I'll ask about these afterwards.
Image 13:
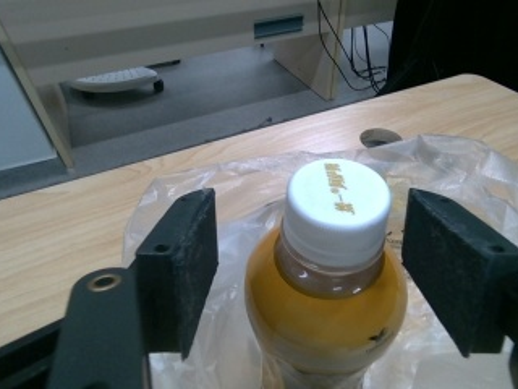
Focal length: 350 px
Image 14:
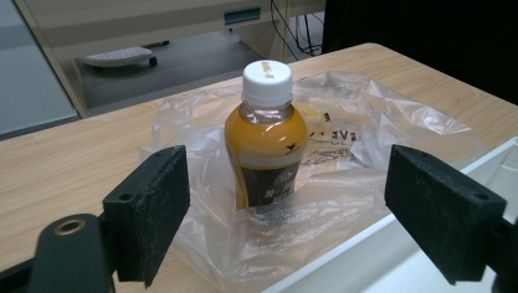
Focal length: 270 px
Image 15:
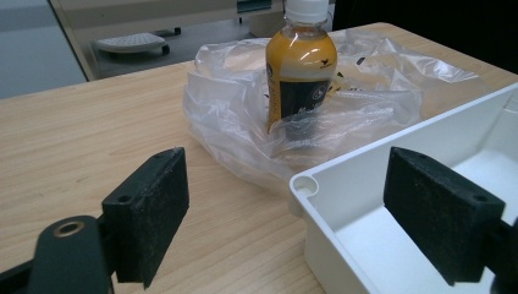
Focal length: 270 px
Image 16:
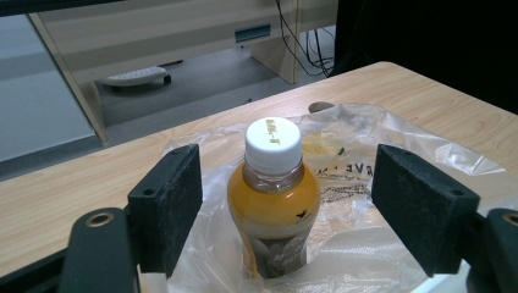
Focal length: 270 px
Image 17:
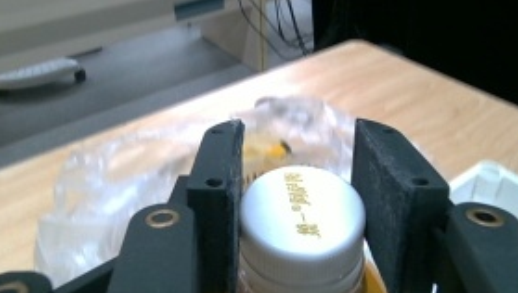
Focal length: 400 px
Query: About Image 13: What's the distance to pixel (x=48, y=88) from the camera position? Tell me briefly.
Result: Somewhere near 1.359 m.
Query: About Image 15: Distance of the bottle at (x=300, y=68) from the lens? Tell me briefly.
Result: 0.197 m.
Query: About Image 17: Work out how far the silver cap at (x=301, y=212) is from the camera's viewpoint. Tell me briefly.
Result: Somewhere near 0.088 m.
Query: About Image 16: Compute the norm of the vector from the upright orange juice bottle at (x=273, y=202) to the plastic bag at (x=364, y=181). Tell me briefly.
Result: Somewhere around 0.197 m.
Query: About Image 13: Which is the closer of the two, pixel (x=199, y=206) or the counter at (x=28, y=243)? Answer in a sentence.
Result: Pixel (x=199, y=206) is nearer.
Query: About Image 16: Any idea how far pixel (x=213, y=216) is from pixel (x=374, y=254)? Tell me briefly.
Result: About 0.112 m, straight-line.
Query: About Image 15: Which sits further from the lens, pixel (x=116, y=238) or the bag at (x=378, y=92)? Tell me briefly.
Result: the bag at (x=378, y=92)
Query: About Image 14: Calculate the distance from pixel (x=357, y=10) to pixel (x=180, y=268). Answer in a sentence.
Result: My estimate is 1.450 m.
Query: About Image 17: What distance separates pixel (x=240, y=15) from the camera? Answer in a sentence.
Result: I'd estimate 1.777 m.
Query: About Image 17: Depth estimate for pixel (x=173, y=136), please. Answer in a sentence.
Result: Pixel (x=173, y=136) sits about 0.388 m away.
